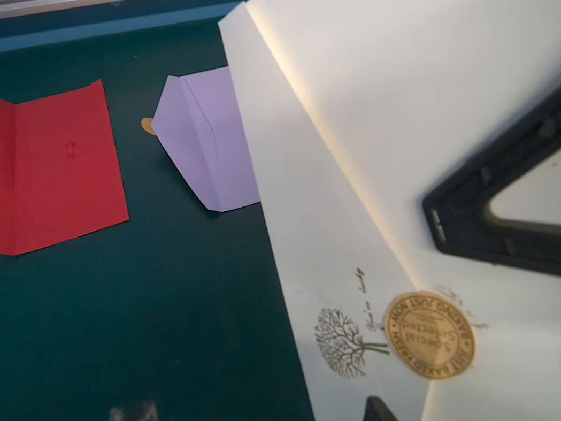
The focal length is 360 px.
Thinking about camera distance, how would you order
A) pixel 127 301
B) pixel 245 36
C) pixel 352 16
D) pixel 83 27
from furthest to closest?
pixel 83 27
pixel 127 301
pixel 245 36
pixel 352 16

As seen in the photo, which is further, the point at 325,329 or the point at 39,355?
the point at 39,355

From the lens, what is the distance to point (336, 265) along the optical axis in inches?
4.98

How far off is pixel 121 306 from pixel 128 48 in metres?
0.36

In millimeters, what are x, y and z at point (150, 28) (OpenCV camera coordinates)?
(-198, -255, 523)

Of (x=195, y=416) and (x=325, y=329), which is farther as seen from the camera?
(x=195, y=416)

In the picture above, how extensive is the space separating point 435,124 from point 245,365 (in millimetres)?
241

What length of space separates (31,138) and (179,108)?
0.17 metres

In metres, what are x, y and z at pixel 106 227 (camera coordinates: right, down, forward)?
(-0.172, 0.016, 0.342)

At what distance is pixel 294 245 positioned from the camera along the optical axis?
135 millimetres

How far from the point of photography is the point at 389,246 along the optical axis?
4.48 inches

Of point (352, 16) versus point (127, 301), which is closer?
point (352, 16)

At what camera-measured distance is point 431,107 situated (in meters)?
0.10

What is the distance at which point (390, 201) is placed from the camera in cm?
11.1

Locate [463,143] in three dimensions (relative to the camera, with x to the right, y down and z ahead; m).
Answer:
(0.048, -0.016, 0.097)

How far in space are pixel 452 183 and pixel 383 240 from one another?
27 mm

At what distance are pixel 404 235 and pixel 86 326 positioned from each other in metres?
0.29

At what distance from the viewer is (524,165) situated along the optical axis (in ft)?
0.28

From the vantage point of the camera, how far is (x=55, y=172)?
1.226 ft

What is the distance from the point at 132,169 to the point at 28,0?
0.883 feet

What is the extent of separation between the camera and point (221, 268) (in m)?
0.33

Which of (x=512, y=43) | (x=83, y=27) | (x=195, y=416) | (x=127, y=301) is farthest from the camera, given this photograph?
(x=83, y=27)

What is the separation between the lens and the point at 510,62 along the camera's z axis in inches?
3.41
